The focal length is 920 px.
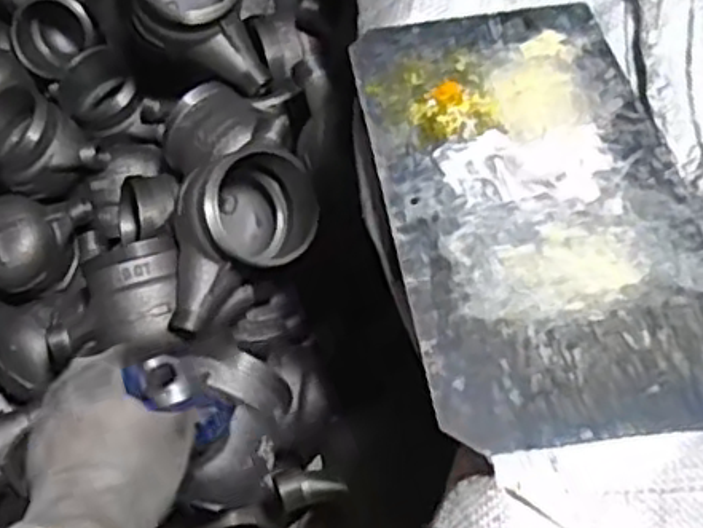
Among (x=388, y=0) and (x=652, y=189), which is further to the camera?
(x=388, y=0)

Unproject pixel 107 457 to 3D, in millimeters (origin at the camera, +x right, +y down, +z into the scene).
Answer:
(-107, 85, 395)

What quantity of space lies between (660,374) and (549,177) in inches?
3.80

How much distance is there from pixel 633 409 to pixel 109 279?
397mm

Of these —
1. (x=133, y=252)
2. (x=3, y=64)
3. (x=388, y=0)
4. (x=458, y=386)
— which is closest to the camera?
(x=458, y=386)

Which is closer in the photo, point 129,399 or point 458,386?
point 458,386

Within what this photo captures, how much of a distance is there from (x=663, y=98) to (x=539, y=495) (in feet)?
0.656

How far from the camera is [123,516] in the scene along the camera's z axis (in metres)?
0.380

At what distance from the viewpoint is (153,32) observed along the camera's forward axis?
2.227 ft

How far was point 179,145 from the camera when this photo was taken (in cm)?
67.4

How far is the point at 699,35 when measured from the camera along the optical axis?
44.2 cm

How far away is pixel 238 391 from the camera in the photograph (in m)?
0.525

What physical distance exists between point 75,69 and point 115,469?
0.530 m

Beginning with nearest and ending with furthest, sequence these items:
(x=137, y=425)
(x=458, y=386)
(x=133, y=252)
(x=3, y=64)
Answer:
(x=458, y=386) → (x=137, y=425) → (x=133, y=252) → (x=3, y=64)

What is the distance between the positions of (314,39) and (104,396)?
1.214 ft

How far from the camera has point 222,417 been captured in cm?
47.2

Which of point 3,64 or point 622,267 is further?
point 3,64

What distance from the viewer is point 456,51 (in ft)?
1.474

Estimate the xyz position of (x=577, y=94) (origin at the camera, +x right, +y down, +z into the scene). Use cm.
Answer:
(9.9, -7.5, 42.9)

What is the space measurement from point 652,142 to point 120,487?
26.9 centimetres

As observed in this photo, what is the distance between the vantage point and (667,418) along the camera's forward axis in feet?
1.051

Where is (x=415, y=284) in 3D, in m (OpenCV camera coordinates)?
(0.024, 0.008, 0.360)

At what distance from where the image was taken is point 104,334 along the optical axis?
621mm
